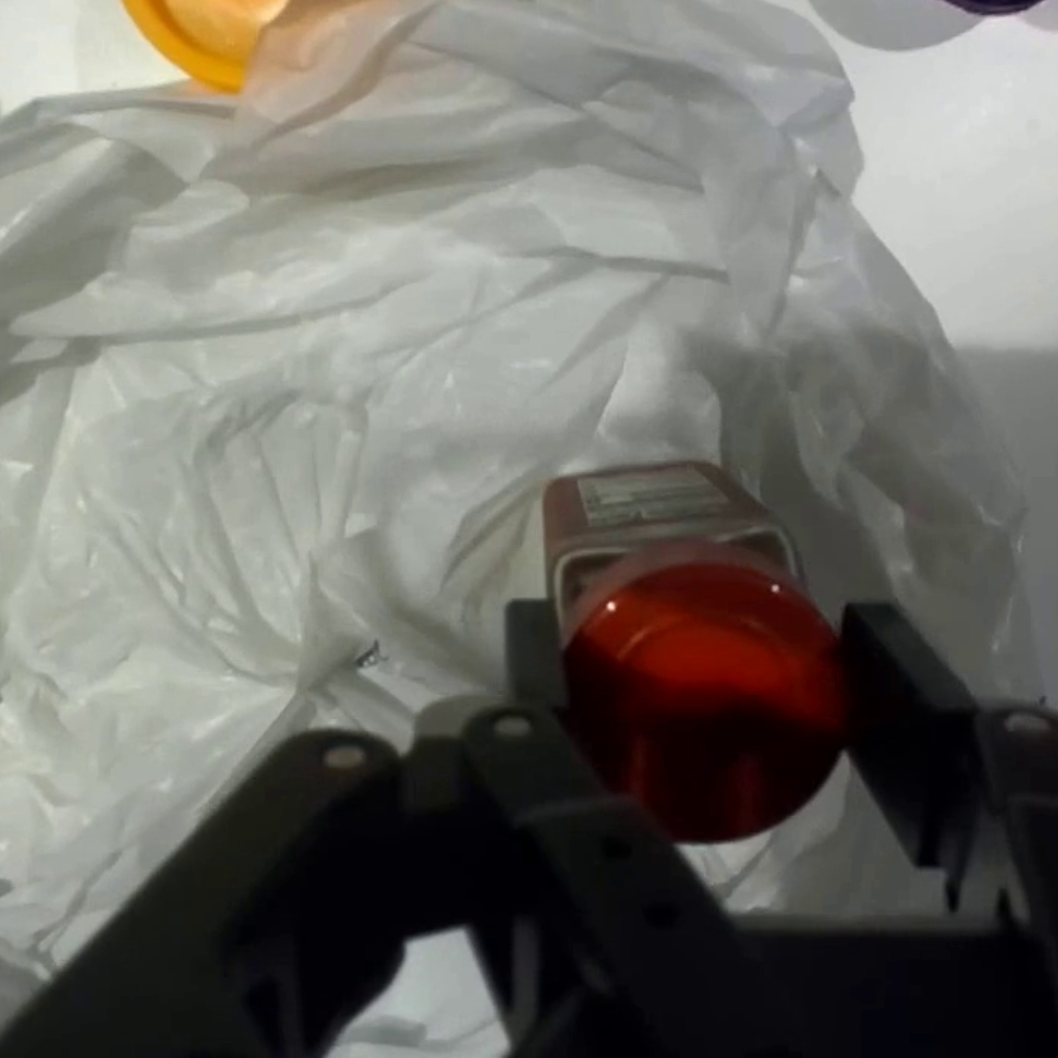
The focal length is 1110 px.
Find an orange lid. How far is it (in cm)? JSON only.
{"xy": [703, 666], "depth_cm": 15.7}
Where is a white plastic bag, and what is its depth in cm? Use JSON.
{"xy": [50, 515], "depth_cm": 26.8}
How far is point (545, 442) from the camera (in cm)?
25.7
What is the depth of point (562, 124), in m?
0.200
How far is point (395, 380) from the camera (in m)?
0.253
